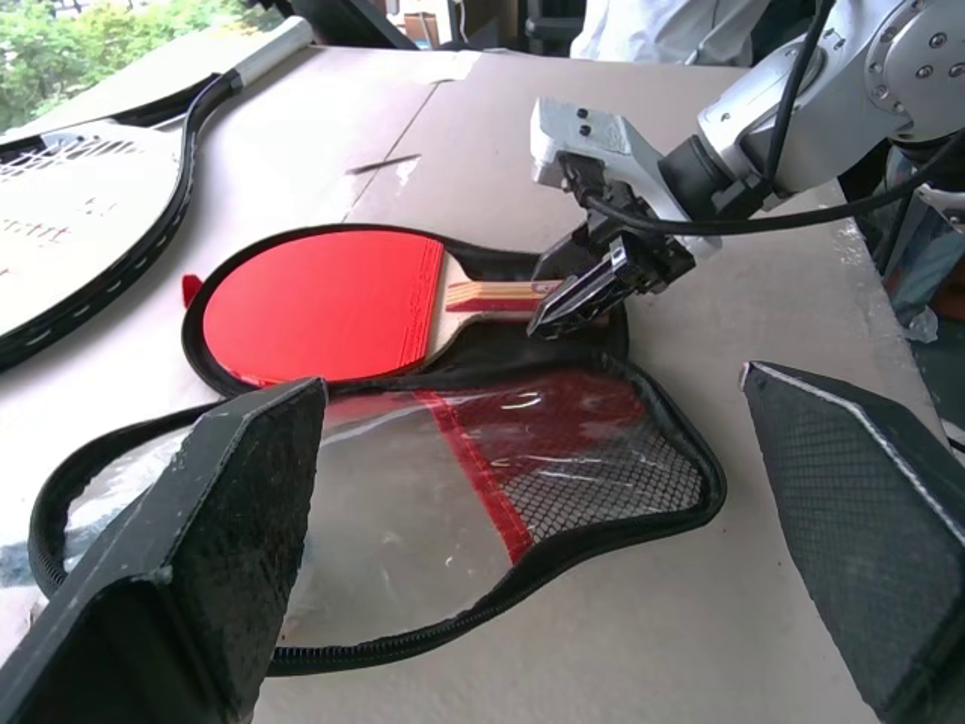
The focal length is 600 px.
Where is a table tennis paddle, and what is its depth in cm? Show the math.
Location: (356, 302)
Edge pixels: (203, 325), (509, 282)
Size in the image = √((509 − 203)² + (325 − 282)²) = 309 px
True size ≈ 17.9 cm
Distance = focal length × true size ÷ size in the image = 600 × 17.9 ÷ 309 = 34.8 cm
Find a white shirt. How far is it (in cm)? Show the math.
Location: (631, 30)
Edge pixels: (581, 33), (748, 33)
Size in the image = 748 − 581 = 167 px
True size ≈ 26.8 cm
Distance = focal length × true size ÷ size in the image = 600 × 26.8 ÷ 167 = 96.3 cm
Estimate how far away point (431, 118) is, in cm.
54.3
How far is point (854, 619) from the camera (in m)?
0.072
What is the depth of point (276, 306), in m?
0.353
